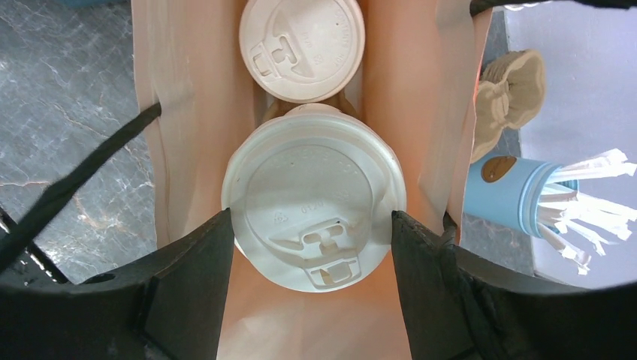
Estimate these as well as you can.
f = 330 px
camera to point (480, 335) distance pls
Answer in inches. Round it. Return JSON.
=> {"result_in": 3}
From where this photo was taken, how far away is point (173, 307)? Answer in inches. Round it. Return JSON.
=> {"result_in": 3}
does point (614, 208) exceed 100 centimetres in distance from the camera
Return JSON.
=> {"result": false}
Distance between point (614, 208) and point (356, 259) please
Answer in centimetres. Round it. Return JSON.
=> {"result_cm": 46}
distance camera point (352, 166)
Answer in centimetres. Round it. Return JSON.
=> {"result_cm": 14}
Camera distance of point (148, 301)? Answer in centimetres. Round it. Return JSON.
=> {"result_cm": 7}
